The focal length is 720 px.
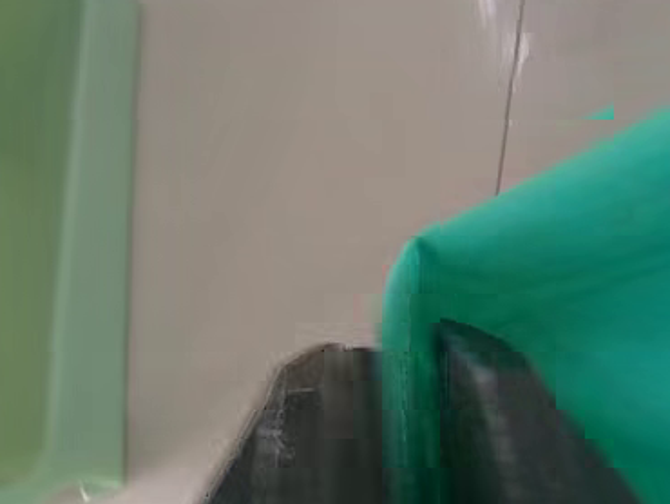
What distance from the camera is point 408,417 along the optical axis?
0.264 ft

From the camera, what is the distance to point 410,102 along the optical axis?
0.247m

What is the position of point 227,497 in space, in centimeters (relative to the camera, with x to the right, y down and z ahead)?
(-1.0, 2.2, 6.2)

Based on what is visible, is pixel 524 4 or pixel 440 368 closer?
pixel 440 368

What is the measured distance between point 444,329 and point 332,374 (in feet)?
0.058

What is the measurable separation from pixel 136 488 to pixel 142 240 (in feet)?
0.321

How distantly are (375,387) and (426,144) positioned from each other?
171 millimetres

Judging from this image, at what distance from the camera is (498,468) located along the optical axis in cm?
6.2

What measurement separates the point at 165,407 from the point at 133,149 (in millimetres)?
123

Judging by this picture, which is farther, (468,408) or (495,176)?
(495,176)

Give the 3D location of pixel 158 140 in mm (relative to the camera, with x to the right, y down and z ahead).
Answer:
(-73, -46, 298)

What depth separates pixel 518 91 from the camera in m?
0.228

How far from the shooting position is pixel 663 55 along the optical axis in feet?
0.685

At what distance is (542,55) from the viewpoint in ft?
0.761

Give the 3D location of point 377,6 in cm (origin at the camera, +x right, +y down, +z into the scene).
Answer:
(1.6, -9.4, 28.5)

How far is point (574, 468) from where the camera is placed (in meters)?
0.062

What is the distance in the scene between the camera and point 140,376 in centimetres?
22.8

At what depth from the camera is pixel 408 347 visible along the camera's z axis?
85 mm

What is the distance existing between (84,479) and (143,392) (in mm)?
33

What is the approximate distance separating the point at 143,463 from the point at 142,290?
0.067m

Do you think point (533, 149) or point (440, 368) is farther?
point (533, 149)
